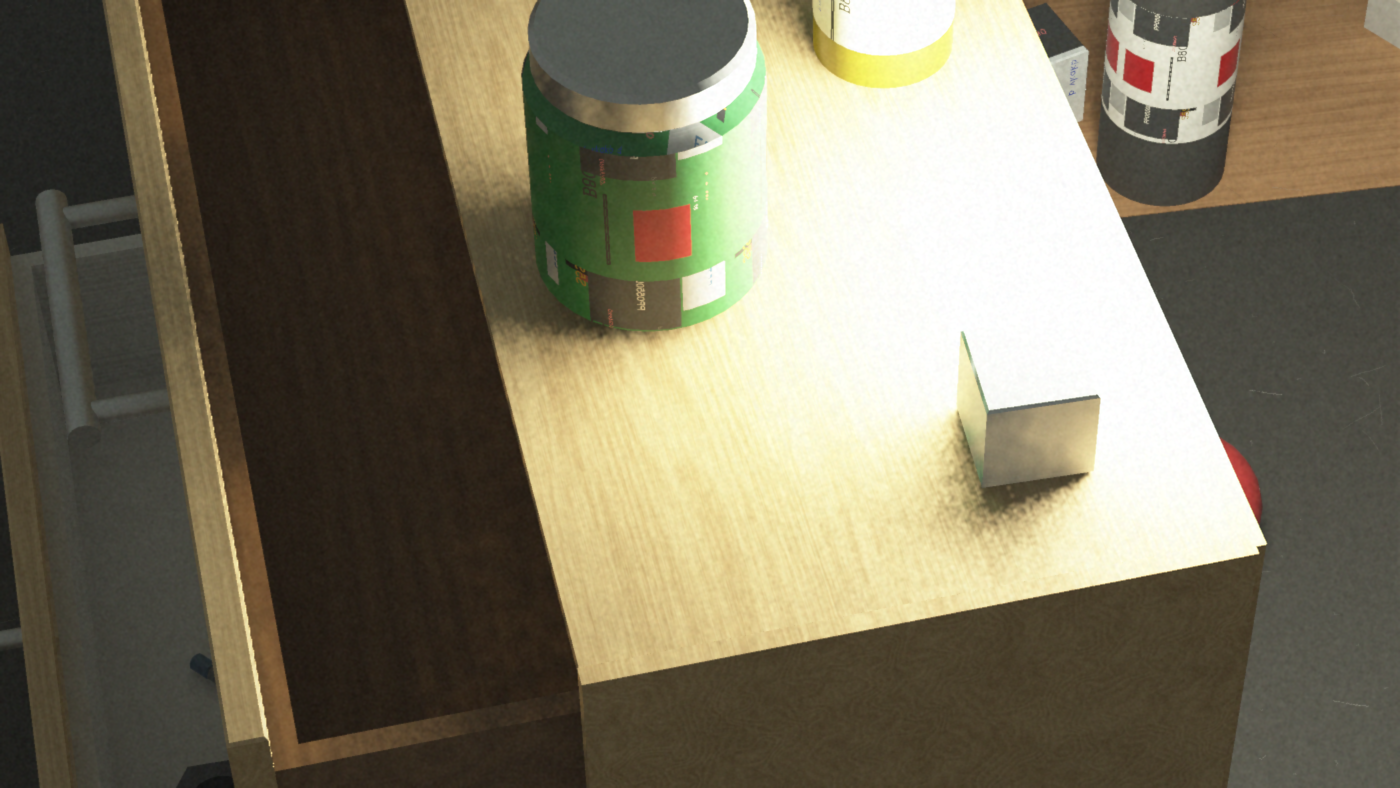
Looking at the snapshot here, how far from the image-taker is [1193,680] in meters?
1.018

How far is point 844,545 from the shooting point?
0.984 m

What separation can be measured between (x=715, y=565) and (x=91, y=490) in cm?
52.7

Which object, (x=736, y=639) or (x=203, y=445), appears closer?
(x=736, y=639)

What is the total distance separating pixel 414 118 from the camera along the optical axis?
1269 millimetres

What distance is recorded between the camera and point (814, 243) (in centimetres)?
106.9

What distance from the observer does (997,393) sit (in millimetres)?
978

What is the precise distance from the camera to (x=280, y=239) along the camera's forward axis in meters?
1.226

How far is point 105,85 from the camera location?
1625 mm

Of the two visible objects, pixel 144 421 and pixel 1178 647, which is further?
pixel 144 421

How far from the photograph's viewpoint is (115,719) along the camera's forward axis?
1353 mm

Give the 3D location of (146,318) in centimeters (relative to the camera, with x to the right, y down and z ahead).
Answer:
(-24.0, -3.3, 145.4)

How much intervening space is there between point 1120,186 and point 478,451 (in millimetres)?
497

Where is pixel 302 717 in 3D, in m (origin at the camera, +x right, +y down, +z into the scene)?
(-0.128, 0.104, 1.079)

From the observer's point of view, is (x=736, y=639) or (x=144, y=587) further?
(x=144, y=587)

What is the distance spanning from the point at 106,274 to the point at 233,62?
17.4 cm

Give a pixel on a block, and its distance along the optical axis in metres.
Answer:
(1027, 401), 0.975 metres

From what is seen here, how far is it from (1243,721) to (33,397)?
508mm
